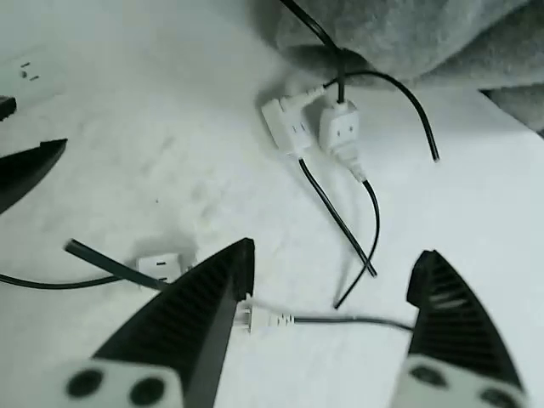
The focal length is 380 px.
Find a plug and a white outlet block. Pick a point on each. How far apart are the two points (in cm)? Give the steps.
Plug: at (338, 123), depth ≈ 33.1 cm
White outlet block: at (31, 76), depth ≈ 33.1 cm
Difference in the image plane ≈ 26.7 cm
Depth difference = 33.1 − 33.1 = 0.0 cm
Distance = √(difference in the image plane² + depth difference²) = √(26.7² + 0.0²) = 26.7 cm
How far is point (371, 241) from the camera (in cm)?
36.5
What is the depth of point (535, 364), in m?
0.382
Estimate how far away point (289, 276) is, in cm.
34.2
